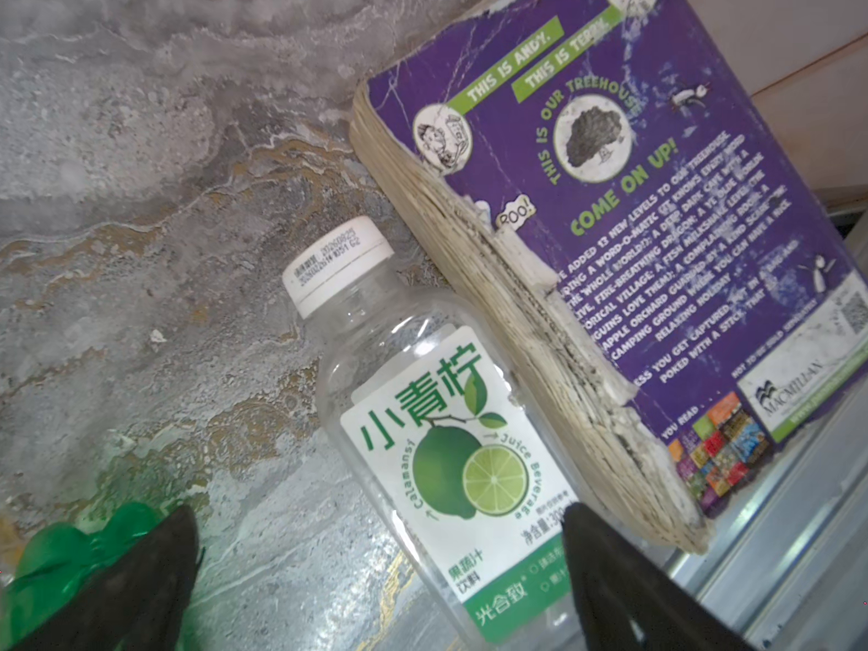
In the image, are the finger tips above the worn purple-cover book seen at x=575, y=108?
no
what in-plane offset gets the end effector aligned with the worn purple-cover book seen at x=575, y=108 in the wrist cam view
right by 6.9 cm, up by 9.1 cm
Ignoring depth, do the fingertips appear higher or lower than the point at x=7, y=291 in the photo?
lower
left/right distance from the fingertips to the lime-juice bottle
right by 2.0 cm
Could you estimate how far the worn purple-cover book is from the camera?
roughly 13.5 cm
